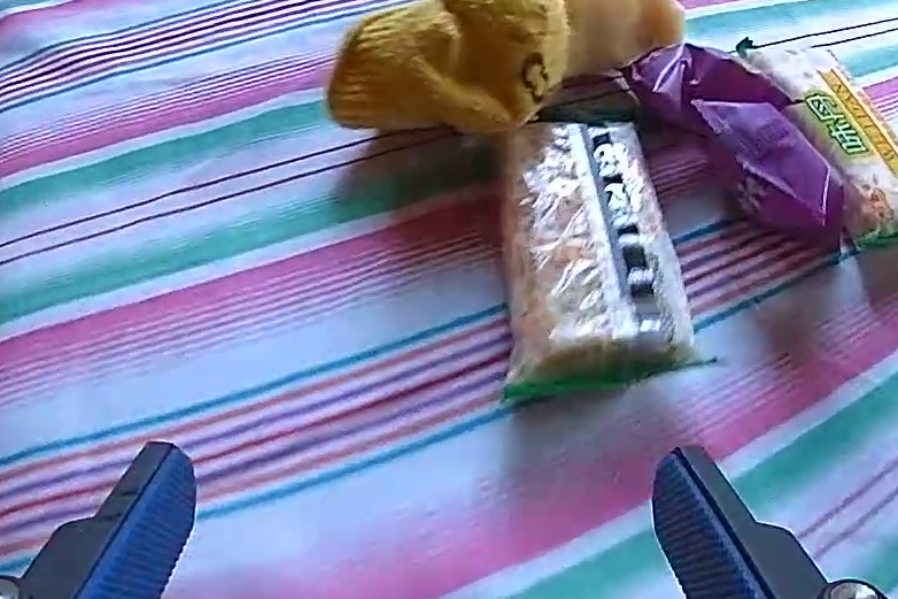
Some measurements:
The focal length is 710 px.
Q1. Which direction, right or left, must x grow across the image so that the purple wrapper gets a smaller x than the snack bar pack near [594, 254]?
A1. Left.

Q2. If the green-yellow cracker pack near [846, 145] shifted slightly right in the frame, would the horizontal distance between the green-yellow cracker pack near [846, 145] and the yellow knit sock near [456, 53] shrink?
A2. No.

Q3. Would panning the wrist camera slightly left bring the purple wrapper nearer the image centre?
A3. No.

Q4. Turn the image a quarter turn counterclockwise. Which of the purple wrapper or the snack bar pack near [594, 254] would then be further right?
A4. The snack bar pack.

Q5. If the picture were gradually cropped from its left side, which of the yellow knit sock near [456, 53] or the snack bar pack near [594, 254] would survive longer?
A5. The snack bar pack.

